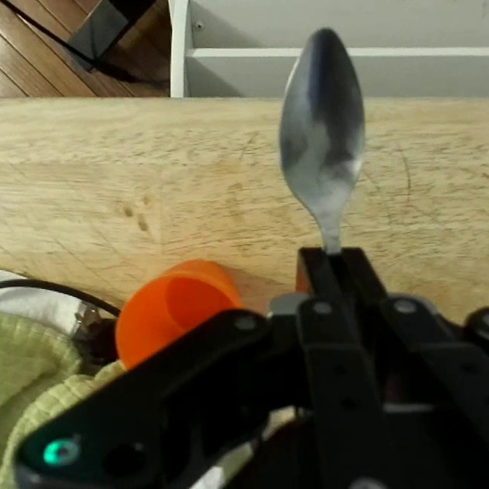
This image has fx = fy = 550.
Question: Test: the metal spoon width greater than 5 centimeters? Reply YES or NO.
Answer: NO.

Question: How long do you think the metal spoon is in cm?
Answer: 6.2 centimeters.

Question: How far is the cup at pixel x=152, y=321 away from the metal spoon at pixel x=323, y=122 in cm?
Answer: 22.2 centimeters.

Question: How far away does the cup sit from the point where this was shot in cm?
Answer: 34.2 centimeters.

